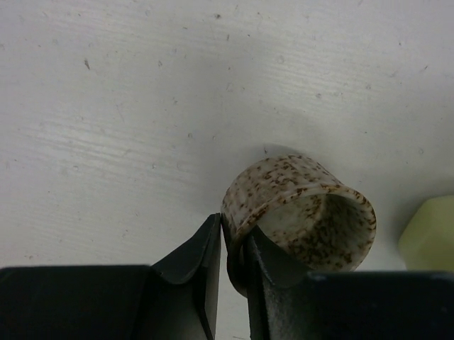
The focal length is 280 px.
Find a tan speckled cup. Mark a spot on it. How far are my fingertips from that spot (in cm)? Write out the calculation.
Where the fingertips would meet: at (230, 208), depth ≈ 14.9 cm
Tan speckled cup: at (314, 216), depth ≈ 15.4 cm
Ahead = object depth − fingertip depth = 15.4 − 14.9 = 0.5 cm
Right of the fingertips ≈ 4.7 cm
Down from the fingertips ≈ 0.5 cm
Distance = √(ahead² + right² + down²) = √(0.5² + 4.7² + 0.5²) = 4.8 cm
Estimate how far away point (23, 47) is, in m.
0.15
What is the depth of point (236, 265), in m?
0.12
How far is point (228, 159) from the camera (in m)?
0.16
